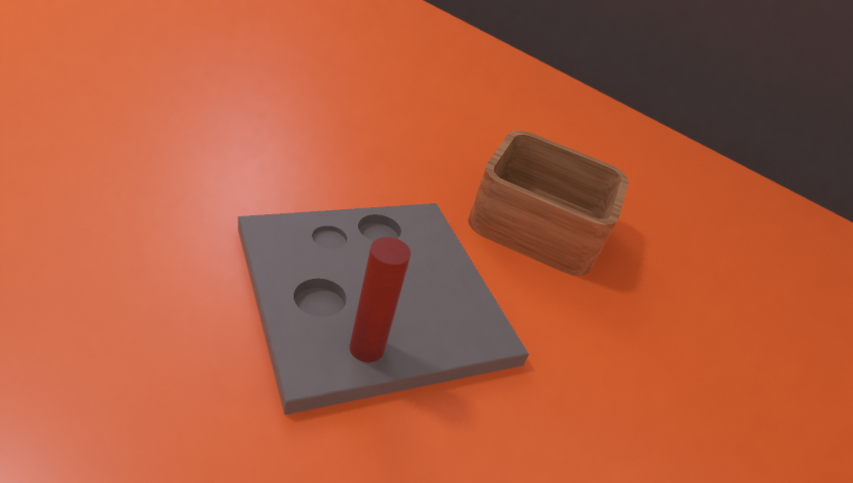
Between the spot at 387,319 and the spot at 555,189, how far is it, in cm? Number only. 18.9
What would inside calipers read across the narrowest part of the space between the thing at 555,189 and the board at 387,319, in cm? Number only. 1.9
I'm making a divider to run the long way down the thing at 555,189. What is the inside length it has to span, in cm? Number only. 6.8
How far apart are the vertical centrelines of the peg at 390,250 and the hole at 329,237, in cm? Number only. 7.1
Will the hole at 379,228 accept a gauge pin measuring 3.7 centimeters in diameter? no
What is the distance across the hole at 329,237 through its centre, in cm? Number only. 1.8
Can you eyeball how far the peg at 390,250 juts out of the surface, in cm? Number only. 5.6
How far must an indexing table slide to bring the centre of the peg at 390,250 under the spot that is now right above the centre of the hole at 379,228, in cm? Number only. 8.1
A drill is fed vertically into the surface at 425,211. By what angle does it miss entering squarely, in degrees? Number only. 0
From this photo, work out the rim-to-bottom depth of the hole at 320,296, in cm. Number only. 0.6
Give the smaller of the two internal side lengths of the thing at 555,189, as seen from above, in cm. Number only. 6.0
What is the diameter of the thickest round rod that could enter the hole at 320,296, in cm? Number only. 2.3
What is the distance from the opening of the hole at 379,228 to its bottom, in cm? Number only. 0.6
